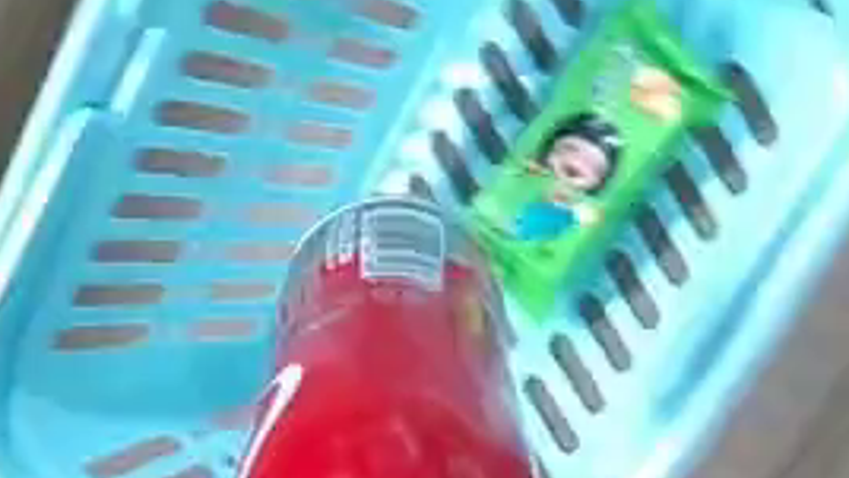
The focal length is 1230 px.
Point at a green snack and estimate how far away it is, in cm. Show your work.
Pixel: (590, 156)
Opposite edges: (537, 114), (640, 198)
Apparent size = √((640 - 537)² + (198 - 114)²) = 133 px
Real size ≈ 5.2 cm
Depth = focal length × real size / apparent size = 1230 × 5.2 / 133 = 48.1 cm
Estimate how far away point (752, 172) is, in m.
0.485
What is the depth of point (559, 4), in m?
0.508
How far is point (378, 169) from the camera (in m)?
0.547
